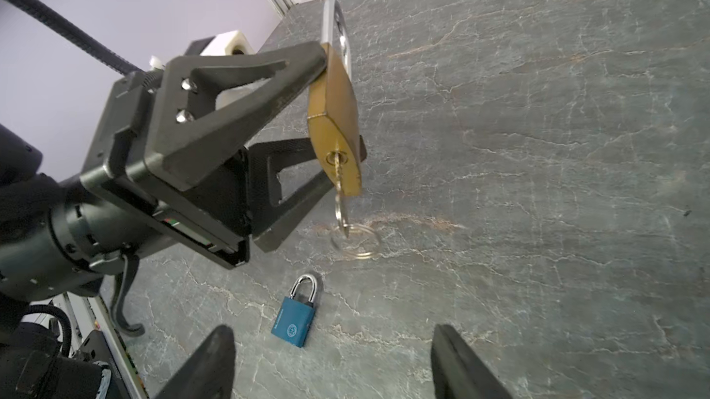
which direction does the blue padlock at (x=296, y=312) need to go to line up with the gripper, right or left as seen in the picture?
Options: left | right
right
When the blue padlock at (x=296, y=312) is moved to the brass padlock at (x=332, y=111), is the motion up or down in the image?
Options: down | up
up
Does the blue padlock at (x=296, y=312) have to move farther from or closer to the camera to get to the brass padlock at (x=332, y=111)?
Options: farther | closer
closer
